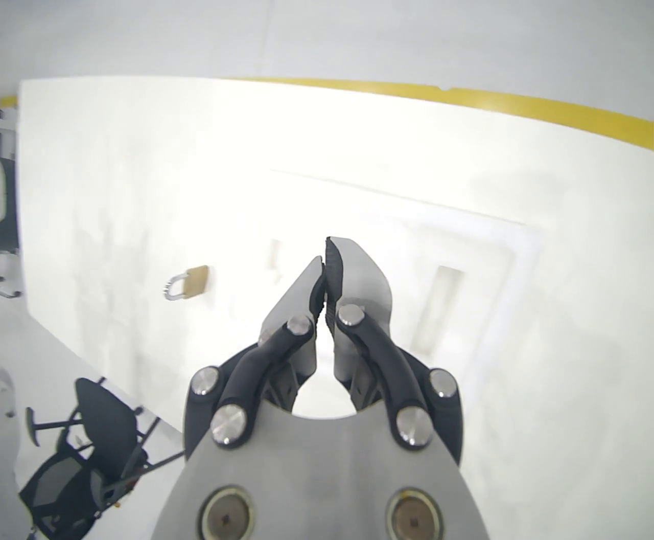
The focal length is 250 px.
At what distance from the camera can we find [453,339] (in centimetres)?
22.6

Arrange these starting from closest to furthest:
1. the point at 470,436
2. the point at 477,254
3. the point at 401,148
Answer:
the point at 477,254, the point at 401,148, the point at 470,436

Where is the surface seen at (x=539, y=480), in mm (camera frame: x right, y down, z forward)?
(239, 248, 246)

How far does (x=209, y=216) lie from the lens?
338mm

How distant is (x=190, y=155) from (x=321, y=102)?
197mm

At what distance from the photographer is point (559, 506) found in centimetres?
24.1

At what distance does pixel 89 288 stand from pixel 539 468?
30.34 inches

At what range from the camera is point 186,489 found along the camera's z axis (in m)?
0.047

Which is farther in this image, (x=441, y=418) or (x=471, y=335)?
(x=471, y=335)

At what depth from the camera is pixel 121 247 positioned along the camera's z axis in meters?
0.414

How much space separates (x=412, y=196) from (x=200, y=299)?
1.086ft

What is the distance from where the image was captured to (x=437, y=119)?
22.8 cm

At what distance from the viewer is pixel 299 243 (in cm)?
26.2

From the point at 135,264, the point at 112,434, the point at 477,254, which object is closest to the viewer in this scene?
the point at 477,254

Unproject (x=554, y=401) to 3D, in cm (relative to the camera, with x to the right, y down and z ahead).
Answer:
(22.9, 14.2, 22.9)

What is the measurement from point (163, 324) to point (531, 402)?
1.704 feet

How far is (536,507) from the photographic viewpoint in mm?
251

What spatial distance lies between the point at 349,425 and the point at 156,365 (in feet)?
1.692

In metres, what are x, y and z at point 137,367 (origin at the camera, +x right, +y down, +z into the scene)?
(-0.368, 0.209, 0.455)

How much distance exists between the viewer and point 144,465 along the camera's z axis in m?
1.139

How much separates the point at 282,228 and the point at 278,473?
0.230 meters

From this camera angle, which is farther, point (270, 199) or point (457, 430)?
point (270, 199)
